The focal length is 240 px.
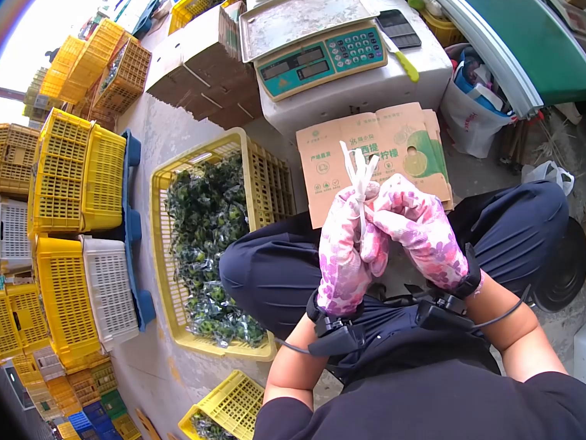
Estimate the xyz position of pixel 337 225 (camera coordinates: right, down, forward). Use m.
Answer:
(0.044, 0.006, 0.238)

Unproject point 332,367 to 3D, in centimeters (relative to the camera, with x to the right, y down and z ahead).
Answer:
(6.8, 28.2, 38.9)

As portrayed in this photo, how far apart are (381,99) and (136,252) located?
1365mm

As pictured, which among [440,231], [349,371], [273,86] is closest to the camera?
[440,231]

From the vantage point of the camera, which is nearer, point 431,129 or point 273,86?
point 431,129

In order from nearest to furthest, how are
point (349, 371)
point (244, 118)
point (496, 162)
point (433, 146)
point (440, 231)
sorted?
1. point (440, 231)
2. point (349, 371)
3. point (433, 146)
4. point (496, 162)
5. point (244, 118)

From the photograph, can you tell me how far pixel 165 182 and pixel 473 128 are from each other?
1049mm

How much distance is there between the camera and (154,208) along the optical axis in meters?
0.738

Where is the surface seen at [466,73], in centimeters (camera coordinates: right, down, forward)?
(50.4, -45.4, 47.2)

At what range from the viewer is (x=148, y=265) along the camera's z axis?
1.220 m

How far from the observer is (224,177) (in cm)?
79.6

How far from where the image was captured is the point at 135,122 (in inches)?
56.55

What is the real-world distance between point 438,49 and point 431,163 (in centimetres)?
34.8

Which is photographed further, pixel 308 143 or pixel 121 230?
pixel 121 230

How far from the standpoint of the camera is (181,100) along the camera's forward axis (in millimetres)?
665

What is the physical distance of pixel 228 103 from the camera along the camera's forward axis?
0.797 meters

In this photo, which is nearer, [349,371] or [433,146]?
[349,371]

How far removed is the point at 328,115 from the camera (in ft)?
1.975

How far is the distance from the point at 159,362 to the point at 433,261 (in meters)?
1.706

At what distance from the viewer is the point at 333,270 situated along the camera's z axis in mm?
236

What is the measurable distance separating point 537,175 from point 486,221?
32.3 centimetres

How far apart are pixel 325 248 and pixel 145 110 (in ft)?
5.999

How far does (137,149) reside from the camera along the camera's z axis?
1.304 m
